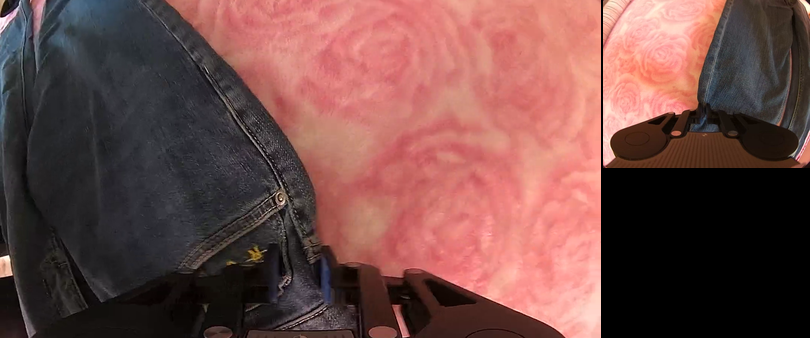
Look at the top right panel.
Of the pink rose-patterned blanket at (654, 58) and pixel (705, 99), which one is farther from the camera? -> the pink rose-patterned blanket at (654, 58)
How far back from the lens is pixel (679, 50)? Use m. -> 0.176 meters
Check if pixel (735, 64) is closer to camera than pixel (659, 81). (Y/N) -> Y
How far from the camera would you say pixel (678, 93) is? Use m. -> 0.171 meters
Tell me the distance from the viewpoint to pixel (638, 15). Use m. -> 0.193 meters
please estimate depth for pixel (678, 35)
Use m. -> 0.178 meters
